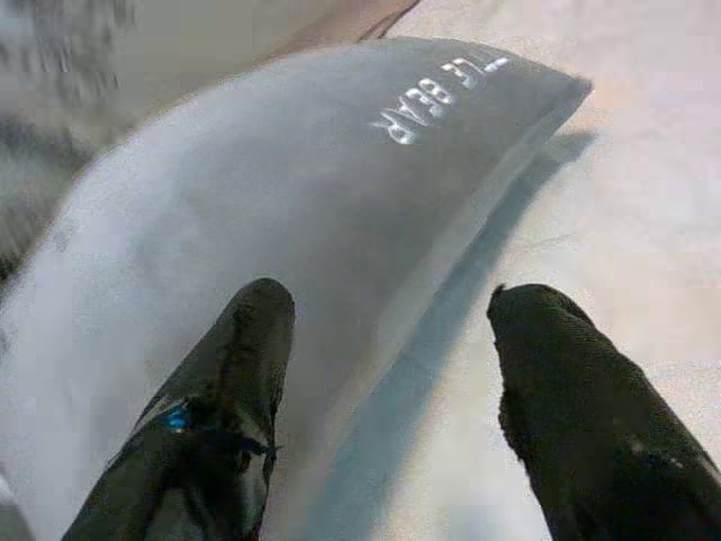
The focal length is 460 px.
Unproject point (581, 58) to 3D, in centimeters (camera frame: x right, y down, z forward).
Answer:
(23.1, -21.9, 47.7)

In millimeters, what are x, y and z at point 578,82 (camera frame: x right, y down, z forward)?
(166, -141, 347)

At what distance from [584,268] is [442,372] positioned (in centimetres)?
11.9

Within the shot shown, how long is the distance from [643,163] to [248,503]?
38.8 centimetres

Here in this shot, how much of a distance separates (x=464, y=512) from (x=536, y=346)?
197 millimetres

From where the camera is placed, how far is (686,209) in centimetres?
31.3

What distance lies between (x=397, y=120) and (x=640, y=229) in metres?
0.198

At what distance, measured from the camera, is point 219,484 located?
62mm

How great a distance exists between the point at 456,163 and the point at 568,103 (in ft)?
0.509

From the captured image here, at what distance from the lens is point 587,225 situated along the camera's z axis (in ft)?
1.089

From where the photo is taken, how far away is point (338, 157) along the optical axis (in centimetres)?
20.5

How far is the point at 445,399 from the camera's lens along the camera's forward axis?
284mm

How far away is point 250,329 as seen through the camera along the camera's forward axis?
8.2 centimetres

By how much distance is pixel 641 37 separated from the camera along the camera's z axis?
0.464 m

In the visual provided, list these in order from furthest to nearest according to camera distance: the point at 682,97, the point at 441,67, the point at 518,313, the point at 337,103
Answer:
the point at 682,97
the point at 441,67
the point at 337,103
the point at 518,313

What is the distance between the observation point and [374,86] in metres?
0.245

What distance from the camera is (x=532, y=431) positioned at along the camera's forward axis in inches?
2.91

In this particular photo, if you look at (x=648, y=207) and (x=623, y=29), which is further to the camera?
(x=623, y=29)

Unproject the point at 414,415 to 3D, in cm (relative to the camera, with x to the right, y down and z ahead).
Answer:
(3.4, 8.9, 28.5)

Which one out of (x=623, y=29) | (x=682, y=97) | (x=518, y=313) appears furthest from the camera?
(x=623, y=29)

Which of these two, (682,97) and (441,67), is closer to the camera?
(441,67)

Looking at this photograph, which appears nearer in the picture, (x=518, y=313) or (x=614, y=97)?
(x=518, y=313)
